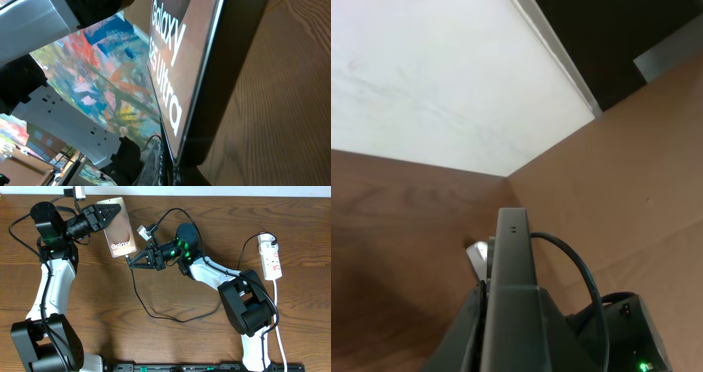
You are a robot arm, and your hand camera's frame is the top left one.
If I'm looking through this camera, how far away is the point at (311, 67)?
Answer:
Depth: 0.315m.
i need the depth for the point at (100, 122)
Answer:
Estimated at 1.478m.
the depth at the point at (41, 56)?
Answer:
I'd say 1.108m.
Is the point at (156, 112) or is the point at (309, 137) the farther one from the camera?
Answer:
The point at (156, 112) is the farther one.
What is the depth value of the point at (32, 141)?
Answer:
Roughly 1.841m from the viewpoint.
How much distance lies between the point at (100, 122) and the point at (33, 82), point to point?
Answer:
It comes to 1.249m.
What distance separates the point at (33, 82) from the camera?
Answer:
0.307m or so.
